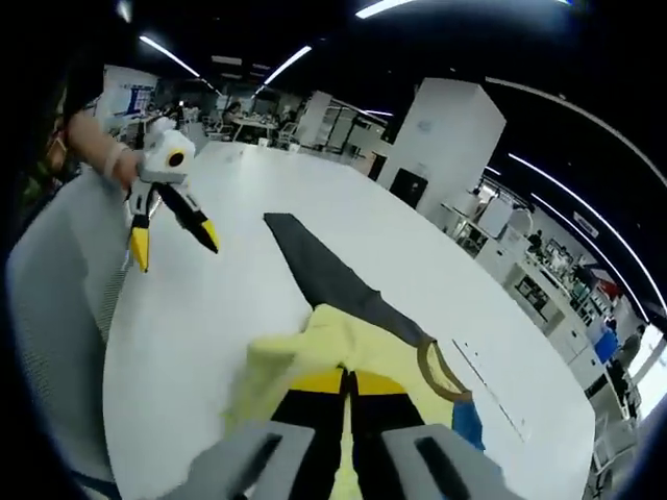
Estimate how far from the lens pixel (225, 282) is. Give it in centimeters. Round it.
~30 centimeters

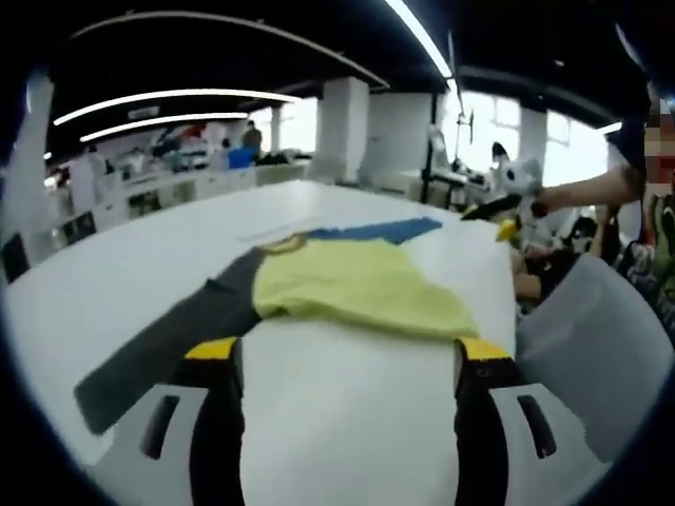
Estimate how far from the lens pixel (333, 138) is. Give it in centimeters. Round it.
~423 centimeters

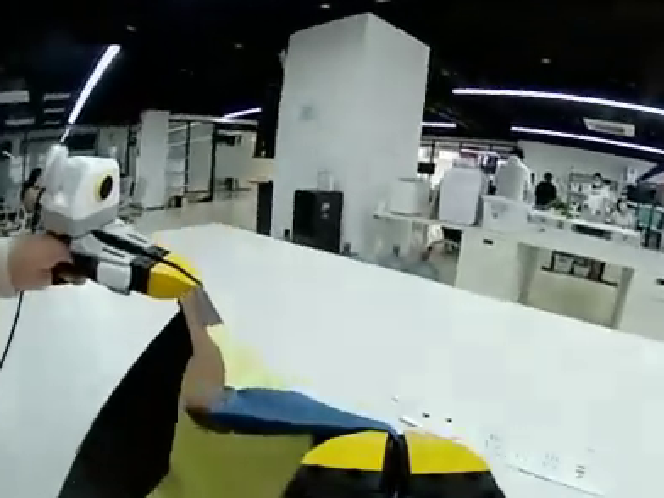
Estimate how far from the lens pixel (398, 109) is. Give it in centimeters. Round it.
~304 centimeters

